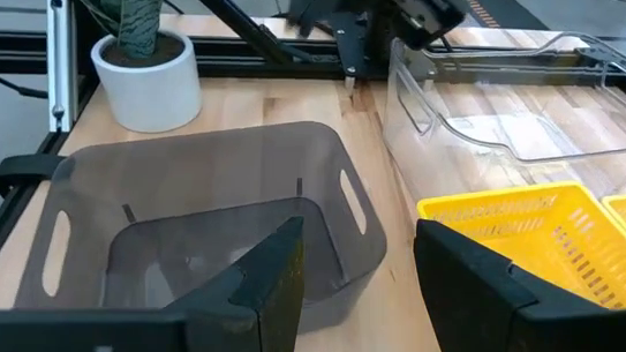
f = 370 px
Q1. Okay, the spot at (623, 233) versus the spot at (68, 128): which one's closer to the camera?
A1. spot at (623, 233)

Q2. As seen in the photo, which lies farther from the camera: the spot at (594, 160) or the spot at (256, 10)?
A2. spot at (256, 10)

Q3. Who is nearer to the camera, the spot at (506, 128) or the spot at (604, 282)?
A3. spot at (604, 282)

